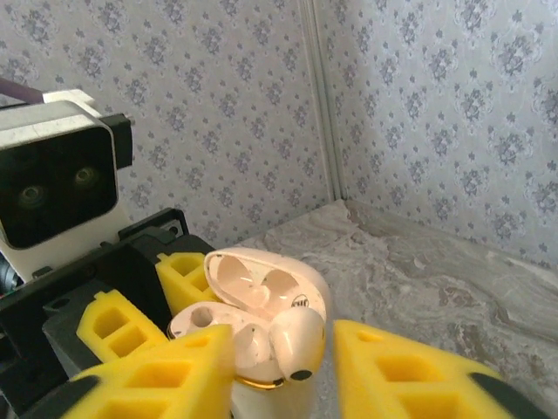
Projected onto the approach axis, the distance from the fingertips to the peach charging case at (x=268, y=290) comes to 2.3 cm.
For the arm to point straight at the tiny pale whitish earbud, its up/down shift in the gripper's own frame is 0.7 cm up.
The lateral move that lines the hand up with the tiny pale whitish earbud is 0.3 cm right.
